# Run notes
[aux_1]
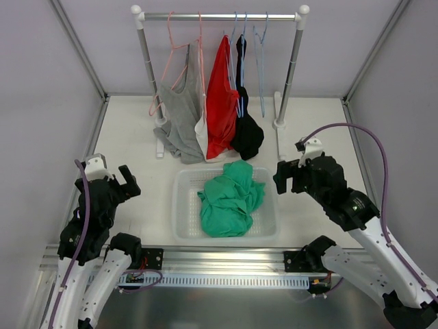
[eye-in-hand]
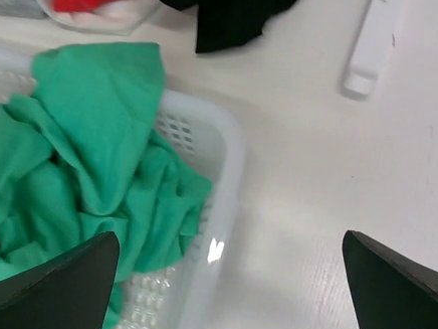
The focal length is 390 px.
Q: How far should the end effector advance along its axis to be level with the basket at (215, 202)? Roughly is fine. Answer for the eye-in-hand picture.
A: 8cm forward.
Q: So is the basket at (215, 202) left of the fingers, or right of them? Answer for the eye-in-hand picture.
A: I'd say left.
